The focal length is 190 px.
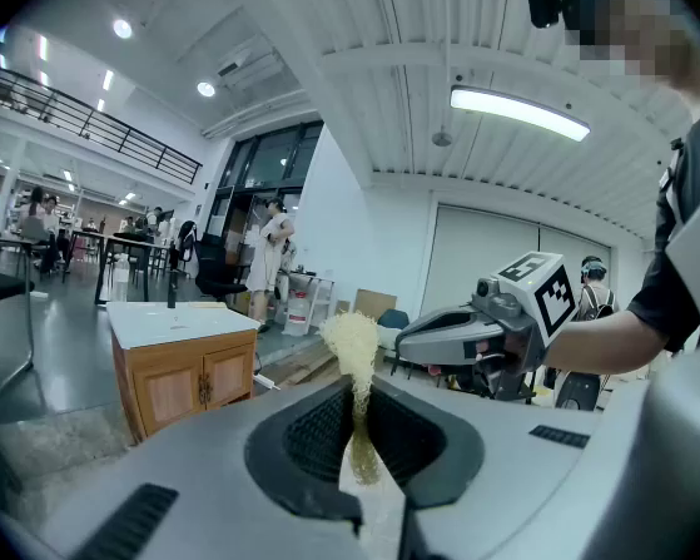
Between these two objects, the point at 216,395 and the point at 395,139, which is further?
the point at 395,139

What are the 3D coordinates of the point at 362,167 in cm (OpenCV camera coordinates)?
(16.9, -162.5, 248.5)

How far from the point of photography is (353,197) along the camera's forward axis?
305.5cm

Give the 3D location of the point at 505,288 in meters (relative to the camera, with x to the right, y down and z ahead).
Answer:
(0.162, 0.008, 0.162)

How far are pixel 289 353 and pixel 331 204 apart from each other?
2493 mm

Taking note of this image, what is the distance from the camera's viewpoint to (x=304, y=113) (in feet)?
11.790

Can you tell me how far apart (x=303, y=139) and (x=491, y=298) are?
536.4cm

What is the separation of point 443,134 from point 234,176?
18.015 feet

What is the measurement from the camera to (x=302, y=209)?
3358mm

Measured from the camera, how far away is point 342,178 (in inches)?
124.07

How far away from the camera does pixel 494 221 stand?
95.60 inches

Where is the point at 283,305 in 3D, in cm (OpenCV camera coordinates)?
(-95.0, 35.5, 261.0)

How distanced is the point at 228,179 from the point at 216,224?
1391 mm

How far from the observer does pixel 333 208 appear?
10.363ft

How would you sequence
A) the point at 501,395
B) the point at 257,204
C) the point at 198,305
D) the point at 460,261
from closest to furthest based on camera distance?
the point at 501,395
the point at 198,305
the point at 460,261
the point at 257,204

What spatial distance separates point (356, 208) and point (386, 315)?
1.788m

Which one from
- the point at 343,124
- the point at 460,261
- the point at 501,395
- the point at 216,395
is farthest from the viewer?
the point at 460,261

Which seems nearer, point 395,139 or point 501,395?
point 501,395

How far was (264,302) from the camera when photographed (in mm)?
2141

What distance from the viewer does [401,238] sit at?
2.758m

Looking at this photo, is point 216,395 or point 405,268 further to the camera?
point 405,268

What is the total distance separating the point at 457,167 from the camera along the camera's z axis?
2.177 meters

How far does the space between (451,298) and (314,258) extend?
2.275 meters
